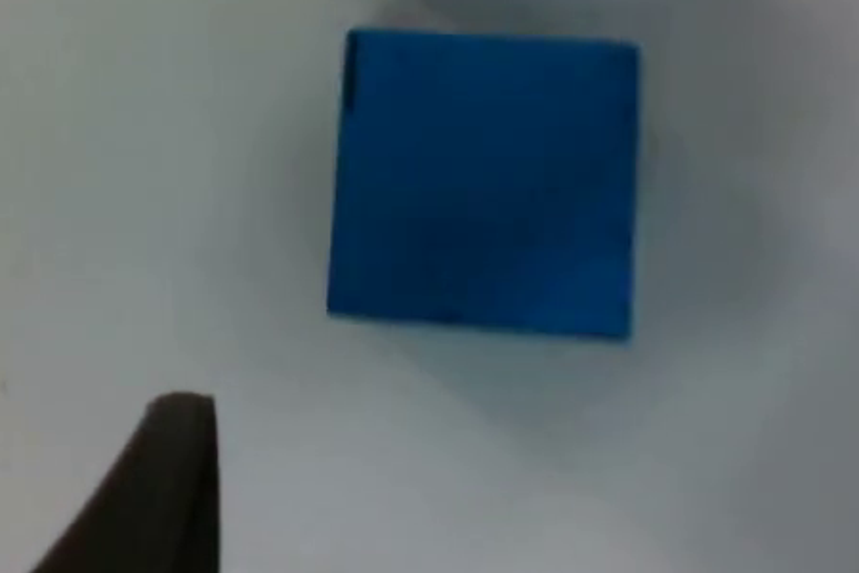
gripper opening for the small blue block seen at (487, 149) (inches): 1.9
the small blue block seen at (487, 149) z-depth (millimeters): 193
